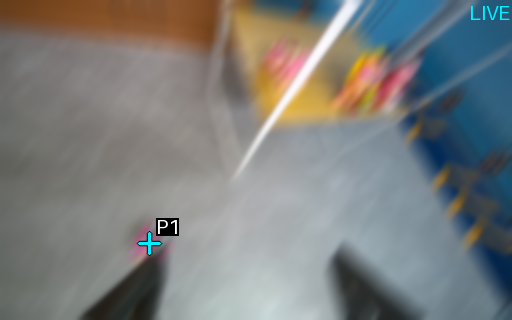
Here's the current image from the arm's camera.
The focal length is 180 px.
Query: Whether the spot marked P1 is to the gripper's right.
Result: No
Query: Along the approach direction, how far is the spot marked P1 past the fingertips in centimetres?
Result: About 10.4 centimeters
